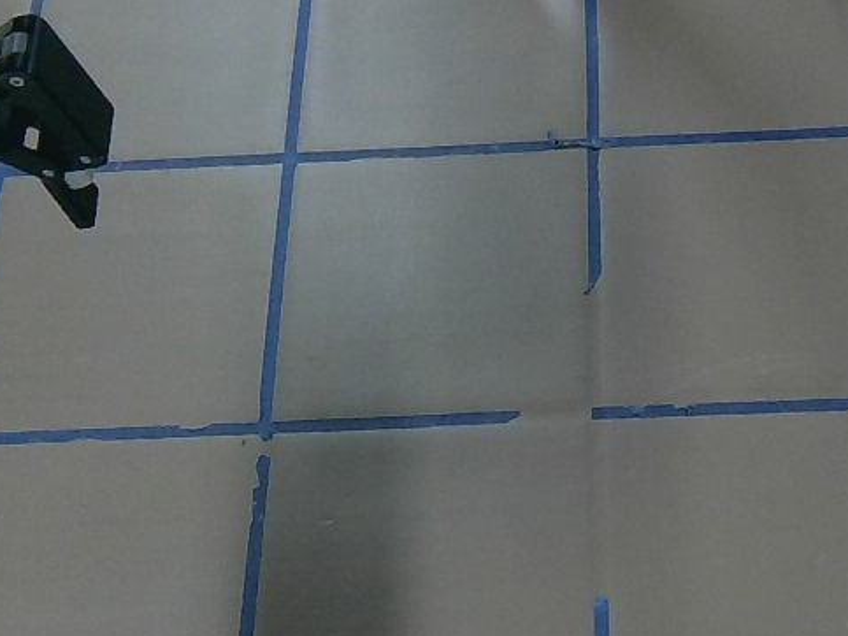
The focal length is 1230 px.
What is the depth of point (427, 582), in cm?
83.7
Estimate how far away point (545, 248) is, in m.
0.946
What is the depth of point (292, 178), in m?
0.987
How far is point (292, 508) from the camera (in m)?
0.866
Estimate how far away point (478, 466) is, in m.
0.871
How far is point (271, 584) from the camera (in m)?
0.844
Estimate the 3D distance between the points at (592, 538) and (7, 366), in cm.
46.8
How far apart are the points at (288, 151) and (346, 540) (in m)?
0.339
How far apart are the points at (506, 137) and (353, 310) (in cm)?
19.1
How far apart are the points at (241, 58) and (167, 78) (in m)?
0.064
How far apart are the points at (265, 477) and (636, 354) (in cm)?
28.2
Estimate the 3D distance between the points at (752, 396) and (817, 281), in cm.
10.7
